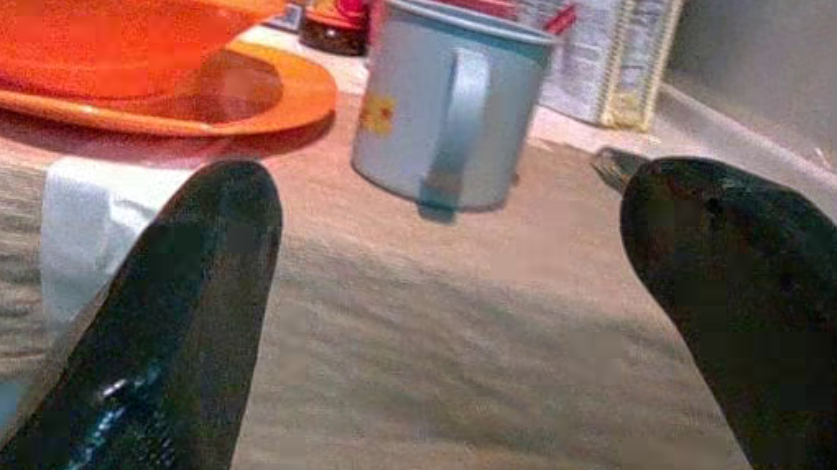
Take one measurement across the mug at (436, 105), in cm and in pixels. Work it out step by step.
Actual span ≈ 7.3 cm
Edges: (367, 86), (528, 130)
Apparent span = √((528 - 367)² + (130 - 86)²) = 167 px
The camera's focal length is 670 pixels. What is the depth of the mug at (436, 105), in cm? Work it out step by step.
Depth = focal length × actual span / apparent span = 670 × 7.3 / 167 = 29.3 cm
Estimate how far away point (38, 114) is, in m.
0.244
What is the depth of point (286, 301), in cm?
23.4
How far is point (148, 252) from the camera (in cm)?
7.1
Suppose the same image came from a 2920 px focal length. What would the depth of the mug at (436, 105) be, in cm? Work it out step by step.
Depth = focal length × actual span / apparent span = 2920 × 7.3 / 167 = 127.6 cm
